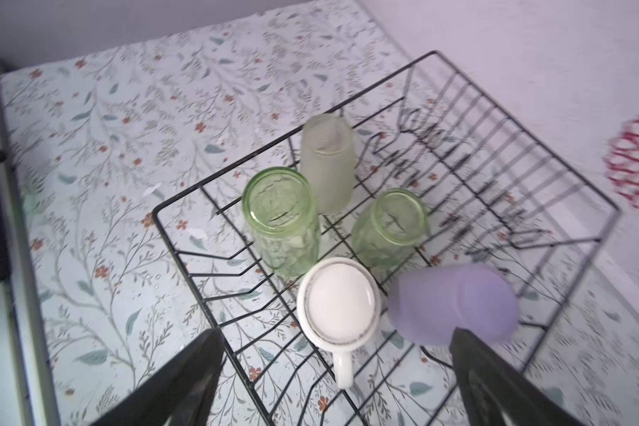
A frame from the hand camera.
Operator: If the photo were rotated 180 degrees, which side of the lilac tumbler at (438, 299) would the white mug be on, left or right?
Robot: right
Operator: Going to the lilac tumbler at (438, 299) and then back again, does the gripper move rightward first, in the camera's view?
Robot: yes
